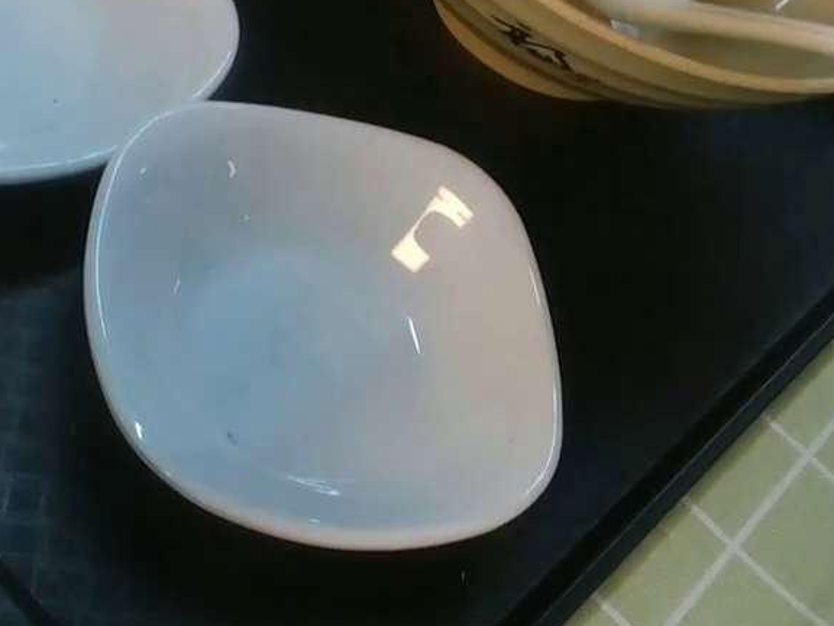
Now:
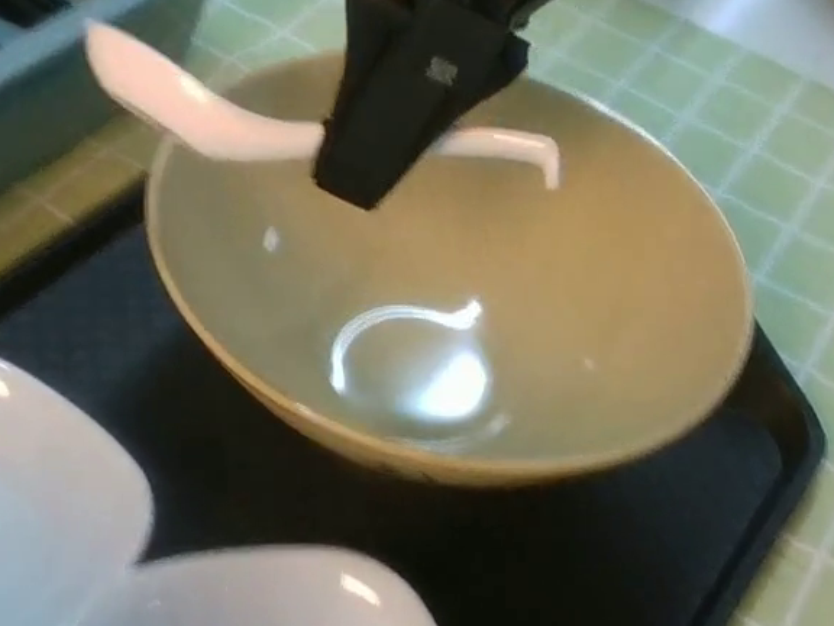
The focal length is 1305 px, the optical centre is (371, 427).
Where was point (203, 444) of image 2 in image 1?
[293, 4]
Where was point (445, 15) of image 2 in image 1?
out of view
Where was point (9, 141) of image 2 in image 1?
out of view
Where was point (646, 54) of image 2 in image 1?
out of view
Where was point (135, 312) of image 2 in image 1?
out of view
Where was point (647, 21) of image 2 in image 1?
out of view
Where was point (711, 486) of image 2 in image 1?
out of view
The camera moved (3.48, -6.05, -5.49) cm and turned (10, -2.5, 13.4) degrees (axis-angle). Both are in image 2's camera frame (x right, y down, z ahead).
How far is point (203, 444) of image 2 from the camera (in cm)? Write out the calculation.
Match in image 1: (293, 4)
Lens distortion: small
Without the rotation = (293, 4) rotated by (-10, 2.5, -13.4) degrees = (286, 265)
Disparity in y = 265 − 444 = -179 px
Pixels from centre = 265 − 427 = -162 px
Depth = (focal length × move down − pixels from centre × move ahead) ÷ disparity = (1305 × (-6.05) − (-162) × (-5.49)) ÷ (-179) = (-7895.25 − 889.38) ÷ (-179) = -8784.63 ÷ (-179) = 49.1 cm
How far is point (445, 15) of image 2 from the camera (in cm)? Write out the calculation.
Match in image 1: out of view, so can't triangulate
Depth ≈ 35.4 cm
